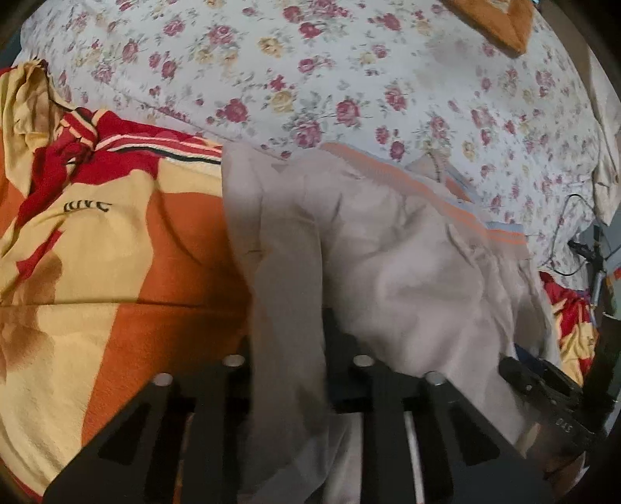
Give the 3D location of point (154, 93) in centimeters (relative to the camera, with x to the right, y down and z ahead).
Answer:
(-15.4, -17.0, 17.6)

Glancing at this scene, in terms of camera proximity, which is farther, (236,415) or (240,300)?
(240,300)

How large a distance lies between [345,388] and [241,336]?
0.225 feet

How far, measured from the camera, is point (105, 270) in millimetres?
111

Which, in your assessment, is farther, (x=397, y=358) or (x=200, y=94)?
(x=200, y=94)

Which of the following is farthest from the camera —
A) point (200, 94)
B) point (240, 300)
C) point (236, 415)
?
point (200, 94)

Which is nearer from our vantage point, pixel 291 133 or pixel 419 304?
pixel 419 304

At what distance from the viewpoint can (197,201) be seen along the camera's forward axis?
0.176 metres

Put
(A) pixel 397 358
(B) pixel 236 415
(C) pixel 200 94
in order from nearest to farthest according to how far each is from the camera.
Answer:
(B) pixel 236 415 → (A) pixel 397 358 → (C) pixel 200 94

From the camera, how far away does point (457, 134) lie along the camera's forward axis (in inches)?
8.57

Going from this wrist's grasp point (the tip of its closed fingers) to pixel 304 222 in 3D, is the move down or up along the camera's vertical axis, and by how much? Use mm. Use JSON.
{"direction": "up", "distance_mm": 52}

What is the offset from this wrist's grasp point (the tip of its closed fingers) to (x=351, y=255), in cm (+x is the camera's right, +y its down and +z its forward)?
(2.9, -3.4, 0.0)

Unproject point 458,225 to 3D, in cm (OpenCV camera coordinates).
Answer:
(15.8, -2.8, 19.7)

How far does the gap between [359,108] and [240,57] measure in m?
0.131

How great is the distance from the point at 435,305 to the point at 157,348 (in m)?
0.156

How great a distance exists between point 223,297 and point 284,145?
16.4 centimetres

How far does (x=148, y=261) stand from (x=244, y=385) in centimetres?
10.0

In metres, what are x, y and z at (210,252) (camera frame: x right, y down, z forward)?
(-0.058, -0.001, 0.150)

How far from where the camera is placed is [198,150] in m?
0.211

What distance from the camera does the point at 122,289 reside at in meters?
0.110

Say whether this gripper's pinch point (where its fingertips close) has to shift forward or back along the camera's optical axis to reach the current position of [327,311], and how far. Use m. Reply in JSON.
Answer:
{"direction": "back", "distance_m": 0.023}

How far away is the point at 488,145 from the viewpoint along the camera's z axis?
0.743 ft

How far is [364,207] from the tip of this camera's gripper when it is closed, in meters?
0.086

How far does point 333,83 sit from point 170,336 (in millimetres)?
249

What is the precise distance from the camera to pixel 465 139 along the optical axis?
0.221m

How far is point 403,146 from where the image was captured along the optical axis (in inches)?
8.76

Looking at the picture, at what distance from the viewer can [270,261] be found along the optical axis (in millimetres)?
114
